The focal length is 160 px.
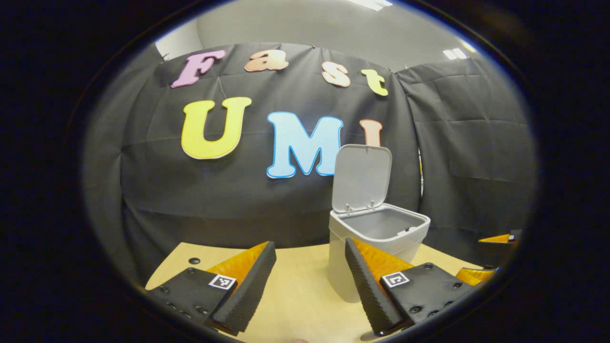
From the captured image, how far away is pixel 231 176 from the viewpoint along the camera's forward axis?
59.8 cm

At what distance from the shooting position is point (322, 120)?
2.247ft

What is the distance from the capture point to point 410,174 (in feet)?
2.91

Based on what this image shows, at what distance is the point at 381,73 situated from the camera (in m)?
0.84

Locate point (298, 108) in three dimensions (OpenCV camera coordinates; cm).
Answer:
(-3.0, -38.0, 67.9)

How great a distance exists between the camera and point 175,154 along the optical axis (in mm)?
517

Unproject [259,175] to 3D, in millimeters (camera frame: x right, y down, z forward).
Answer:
(-191, -7, 625)

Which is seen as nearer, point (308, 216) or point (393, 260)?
point (393, 260)

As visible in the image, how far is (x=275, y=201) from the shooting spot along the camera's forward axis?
64.5 cm

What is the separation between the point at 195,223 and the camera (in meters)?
0.56

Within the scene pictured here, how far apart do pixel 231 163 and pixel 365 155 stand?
520 mm

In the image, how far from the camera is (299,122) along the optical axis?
2.206 feet

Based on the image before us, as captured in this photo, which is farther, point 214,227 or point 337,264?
point 214,227

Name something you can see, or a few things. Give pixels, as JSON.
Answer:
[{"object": "bin", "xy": [376, 238]}]

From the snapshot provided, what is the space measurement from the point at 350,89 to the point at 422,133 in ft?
2.14

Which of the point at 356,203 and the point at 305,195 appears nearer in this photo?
the point at 356,203

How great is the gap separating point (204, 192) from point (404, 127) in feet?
4.24

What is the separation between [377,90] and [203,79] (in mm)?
1086
